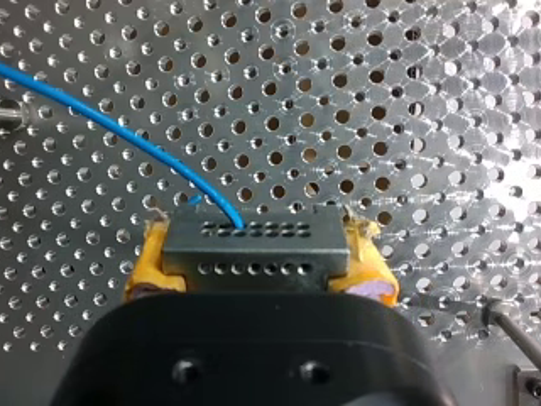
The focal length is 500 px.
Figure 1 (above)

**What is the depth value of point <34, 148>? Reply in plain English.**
That's 31.5 cm.

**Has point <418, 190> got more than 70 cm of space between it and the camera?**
no

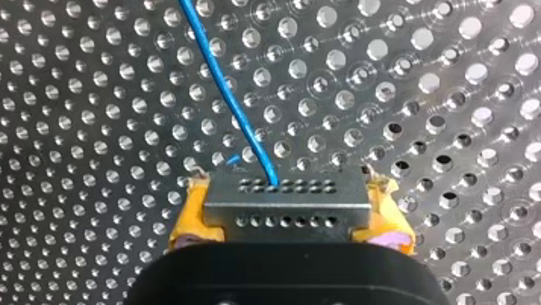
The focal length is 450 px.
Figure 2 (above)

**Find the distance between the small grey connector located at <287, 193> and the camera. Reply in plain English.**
It's about 12.2 cm away.

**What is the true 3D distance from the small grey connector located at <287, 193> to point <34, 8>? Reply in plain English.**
Looks like 22.8 cm.

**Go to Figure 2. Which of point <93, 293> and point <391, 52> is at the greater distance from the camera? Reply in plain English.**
Point <93, 293> is deeper.

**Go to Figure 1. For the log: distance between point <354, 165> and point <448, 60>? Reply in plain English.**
It comes to 7.5 cm.

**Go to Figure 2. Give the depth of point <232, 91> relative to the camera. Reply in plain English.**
The depth is 24.7 cm.

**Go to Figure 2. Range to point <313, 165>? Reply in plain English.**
It's 24.5 cm away.

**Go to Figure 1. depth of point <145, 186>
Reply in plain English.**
I'd estimate 30.9 cm.

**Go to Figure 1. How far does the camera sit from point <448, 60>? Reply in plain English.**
Roughly 27.9 cm from the viewpoint.

